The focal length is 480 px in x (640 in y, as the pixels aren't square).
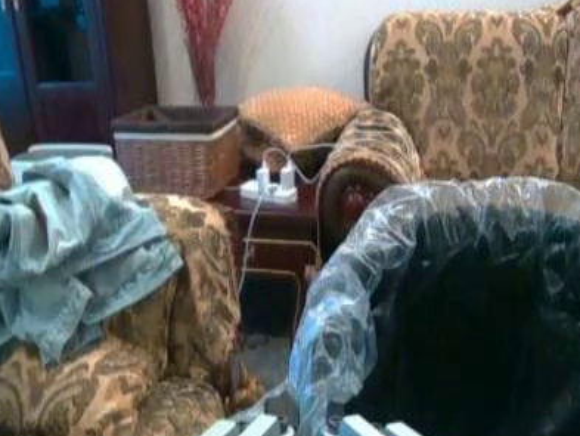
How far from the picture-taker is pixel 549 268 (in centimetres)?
26.1

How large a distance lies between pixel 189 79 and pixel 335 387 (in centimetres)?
247.8

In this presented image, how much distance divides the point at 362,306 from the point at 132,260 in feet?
3.06

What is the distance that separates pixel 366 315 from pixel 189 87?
2.47 metres

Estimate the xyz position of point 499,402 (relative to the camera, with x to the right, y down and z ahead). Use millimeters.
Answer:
(122, 81, 279)

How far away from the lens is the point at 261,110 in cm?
203.3

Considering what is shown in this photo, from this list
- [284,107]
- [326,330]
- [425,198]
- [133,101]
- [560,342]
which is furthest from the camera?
[133,101]

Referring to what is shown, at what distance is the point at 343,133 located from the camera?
184.5 cm

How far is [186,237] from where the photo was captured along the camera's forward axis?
112.7 cm

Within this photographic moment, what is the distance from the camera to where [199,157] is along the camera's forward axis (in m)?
1.74

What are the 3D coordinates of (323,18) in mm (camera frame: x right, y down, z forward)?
(158, -709, 2314)

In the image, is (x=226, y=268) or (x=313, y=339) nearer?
(x=313, y=339)

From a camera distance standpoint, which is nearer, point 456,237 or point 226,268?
point 456,237

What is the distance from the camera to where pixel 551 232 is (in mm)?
257

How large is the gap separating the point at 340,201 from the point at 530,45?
964mm

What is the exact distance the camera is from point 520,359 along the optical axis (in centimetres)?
27.4

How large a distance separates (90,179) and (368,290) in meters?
1.01

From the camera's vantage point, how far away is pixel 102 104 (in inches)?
87.39

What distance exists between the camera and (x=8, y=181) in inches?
49.26

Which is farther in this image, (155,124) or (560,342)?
(155,124)

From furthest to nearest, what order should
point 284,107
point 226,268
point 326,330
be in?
point 284,107, point 226,268, point 326,330

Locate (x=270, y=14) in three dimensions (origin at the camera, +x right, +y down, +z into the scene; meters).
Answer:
(-0.096, -0.741, 2.358)

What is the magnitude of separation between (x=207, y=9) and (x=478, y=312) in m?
2.20
